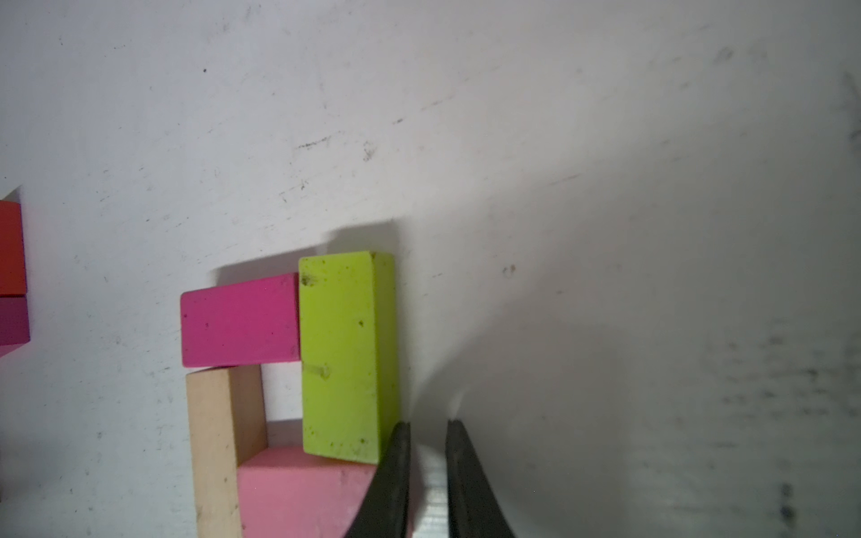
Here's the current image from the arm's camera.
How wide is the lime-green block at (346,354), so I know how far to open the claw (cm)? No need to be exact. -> 3
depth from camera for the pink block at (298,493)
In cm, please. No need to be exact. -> 10
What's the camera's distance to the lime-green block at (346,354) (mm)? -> 96
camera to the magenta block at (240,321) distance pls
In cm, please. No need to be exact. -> 11
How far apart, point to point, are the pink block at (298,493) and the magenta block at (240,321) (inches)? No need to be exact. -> 2
